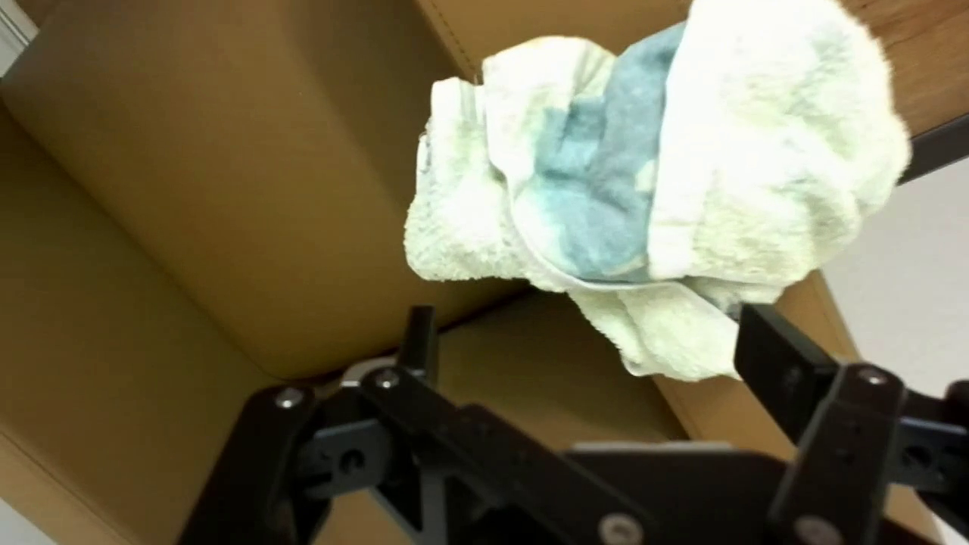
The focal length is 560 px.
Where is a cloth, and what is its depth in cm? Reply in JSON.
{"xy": [556, 203], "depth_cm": 23.9}
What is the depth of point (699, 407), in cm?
33.7
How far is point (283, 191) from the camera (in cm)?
57.7
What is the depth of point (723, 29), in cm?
21.0
